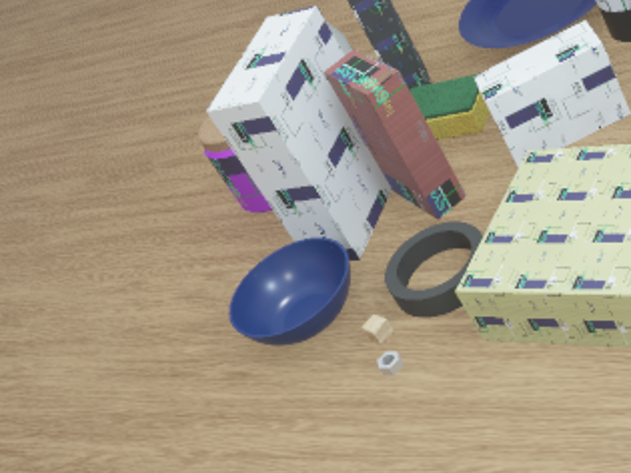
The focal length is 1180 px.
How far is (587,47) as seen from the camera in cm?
110.3

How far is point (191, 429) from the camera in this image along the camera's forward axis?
112.0cm

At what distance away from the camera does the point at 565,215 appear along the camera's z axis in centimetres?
98.0

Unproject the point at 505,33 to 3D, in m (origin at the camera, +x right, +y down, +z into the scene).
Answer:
(0.223, -0.238, 1.368)

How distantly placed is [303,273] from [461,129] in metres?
0.24

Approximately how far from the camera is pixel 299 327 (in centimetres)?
108.3

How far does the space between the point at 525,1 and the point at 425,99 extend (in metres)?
0.22

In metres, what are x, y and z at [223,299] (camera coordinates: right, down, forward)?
(-0.097, 0.067, 1.254)

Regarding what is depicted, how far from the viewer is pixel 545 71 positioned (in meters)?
1.11

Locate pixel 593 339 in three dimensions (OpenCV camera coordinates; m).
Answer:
(0.224, 0.083, 0.939)

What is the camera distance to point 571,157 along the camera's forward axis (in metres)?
1.03

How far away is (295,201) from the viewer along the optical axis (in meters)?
1.16

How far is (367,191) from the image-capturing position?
1.21 m

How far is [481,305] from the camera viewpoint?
976mm

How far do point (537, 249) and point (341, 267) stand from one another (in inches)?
9.66
